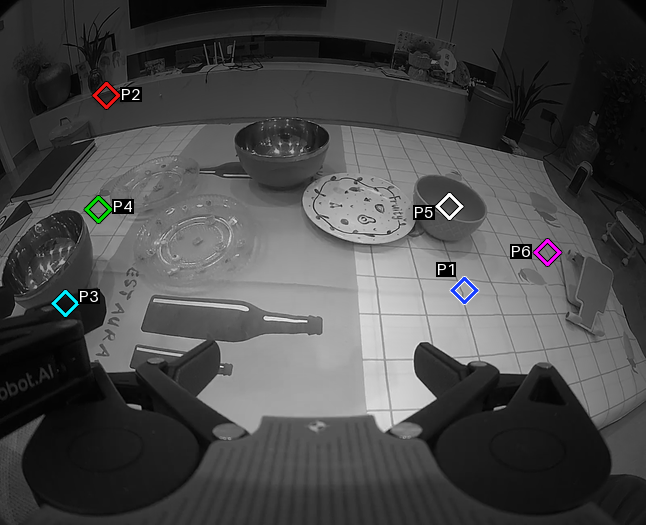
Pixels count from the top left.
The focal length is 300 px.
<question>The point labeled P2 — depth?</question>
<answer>About 50.7 in</answer>
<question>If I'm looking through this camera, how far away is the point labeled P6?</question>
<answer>About 14.4 in</answer>
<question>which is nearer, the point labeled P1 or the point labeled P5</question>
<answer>The point labeled P1</answer>
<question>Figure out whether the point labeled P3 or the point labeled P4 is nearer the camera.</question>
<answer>The point labeled P3</answer>
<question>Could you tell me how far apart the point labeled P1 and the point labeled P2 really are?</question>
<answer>About 82.9 in</answer>
